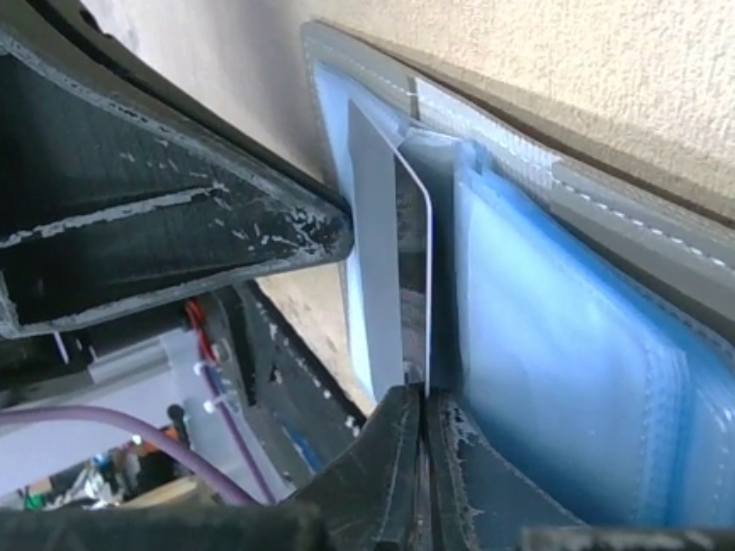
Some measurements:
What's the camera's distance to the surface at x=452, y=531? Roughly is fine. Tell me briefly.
Maybe 0.08 m.
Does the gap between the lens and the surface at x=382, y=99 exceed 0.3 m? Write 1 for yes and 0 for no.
0
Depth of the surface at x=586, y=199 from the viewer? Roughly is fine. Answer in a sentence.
The depth is 0.10 m.
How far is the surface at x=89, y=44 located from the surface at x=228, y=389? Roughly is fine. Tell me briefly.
Roughly 0.32 m.
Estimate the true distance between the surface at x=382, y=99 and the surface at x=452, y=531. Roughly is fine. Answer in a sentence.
It comes to 0.10 m.
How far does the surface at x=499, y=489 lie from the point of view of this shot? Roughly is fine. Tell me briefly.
0.09 m, roughly.
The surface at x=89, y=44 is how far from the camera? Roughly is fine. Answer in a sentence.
I'd say 0.18 m.
